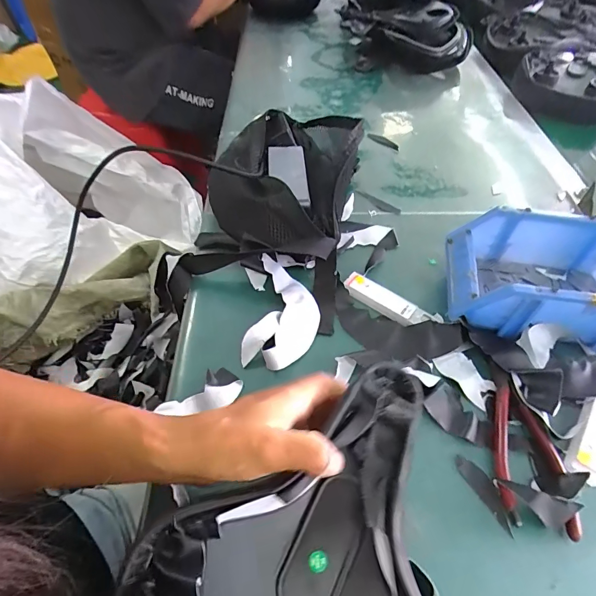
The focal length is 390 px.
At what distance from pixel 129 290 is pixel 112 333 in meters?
0.100

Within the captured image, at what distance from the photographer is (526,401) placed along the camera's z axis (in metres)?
0.339

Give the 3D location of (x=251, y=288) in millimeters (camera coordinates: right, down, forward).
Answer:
(-52, -11, 434)

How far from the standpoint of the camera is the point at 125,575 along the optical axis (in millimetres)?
209

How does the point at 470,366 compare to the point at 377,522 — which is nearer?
the point at 377,522

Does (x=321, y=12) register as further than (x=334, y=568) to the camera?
Yes

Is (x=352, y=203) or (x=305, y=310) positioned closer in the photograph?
(x=305, y=310)

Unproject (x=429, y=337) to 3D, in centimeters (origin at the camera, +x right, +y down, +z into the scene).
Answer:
(13.0, 3.9, 38.6)

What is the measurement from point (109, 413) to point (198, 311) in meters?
0.184

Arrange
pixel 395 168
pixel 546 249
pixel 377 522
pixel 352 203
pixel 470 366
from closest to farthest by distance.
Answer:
1. pixel 377 522
2. pixel 470 366
3. pixel 546 249
4. pixel 352 203
5. pixel 395 168

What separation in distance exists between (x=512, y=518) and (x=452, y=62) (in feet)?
2.832

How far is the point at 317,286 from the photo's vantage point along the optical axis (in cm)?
43.5

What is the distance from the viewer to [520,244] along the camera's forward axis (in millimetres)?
435

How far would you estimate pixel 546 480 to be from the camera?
30.3 centimetres

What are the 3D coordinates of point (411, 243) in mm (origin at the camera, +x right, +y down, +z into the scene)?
(140, -68, 478)

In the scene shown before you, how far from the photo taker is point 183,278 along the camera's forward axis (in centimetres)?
43.4

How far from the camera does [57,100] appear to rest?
1124 mm

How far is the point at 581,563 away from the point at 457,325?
20.2 cm

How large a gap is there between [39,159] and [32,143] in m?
0.073

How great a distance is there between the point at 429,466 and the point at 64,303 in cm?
80.9

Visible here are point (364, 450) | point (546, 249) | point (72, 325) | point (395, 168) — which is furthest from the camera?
point (72, 325)

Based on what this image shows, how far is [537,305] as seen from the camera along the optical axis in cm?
34.4

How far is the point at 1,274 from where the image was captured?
0.871 m
